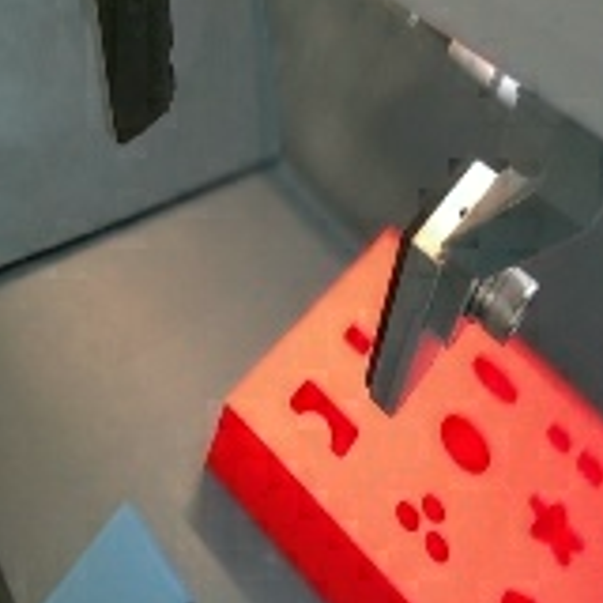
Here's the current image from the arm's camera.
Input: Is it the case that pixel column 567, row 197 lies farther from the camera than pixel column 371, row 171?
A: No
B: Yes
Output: A: No
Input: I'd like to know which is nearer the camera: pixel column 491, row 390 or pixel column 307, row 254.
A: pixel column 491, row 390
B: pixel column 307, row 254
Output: A: pixel column 491, row 390
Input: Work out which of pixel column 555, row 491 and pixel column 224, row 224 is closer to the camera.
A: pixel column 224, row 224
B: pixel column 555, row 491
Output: B: pixel column 555, row 491
